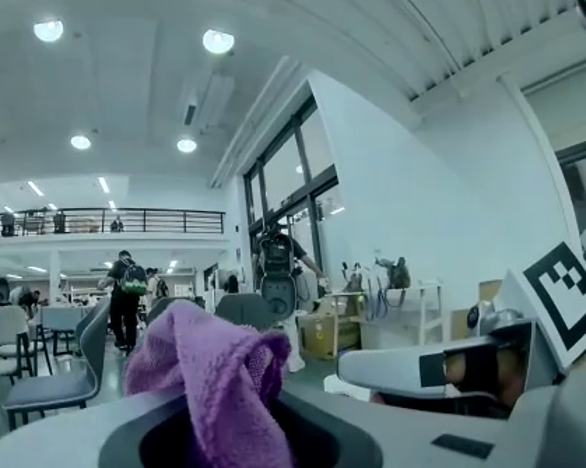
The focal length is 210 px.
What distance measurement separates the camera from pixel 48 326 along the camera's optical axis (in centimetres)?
131.7

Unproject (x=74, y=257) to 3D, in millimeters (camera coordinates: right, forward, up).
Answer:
(-5218, 3404, -339)

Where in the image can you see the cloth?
(223,390)

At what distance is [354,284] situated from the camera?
6.743 feet

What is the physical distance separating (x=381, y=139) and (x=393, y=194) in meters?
0.749

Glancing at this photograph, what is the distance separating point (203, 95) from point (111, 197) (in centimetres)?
355.6

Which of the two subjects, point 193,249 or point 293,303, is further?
point 193,249

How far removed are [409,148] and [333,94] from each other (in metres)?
1.659

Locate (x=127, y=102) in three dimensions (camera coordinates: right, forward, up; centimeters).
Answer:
(-308.3, 324.3, 290.6)

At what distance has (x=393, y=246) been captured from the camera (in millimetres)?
2540

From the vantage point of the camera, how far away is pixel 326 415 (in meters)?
0.064

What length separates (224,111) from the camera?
4495 mm

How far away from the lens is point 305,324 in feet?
8.074

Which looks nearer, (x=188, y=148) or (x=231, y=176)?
(x=188, y=148)

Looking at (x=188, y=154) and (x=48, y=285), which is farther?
(x=188, y=154)

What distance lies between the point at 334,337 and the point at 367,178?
2.039 metres

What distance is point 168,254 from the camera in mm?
5146

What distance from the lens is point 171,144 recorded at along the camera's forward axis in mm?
4848
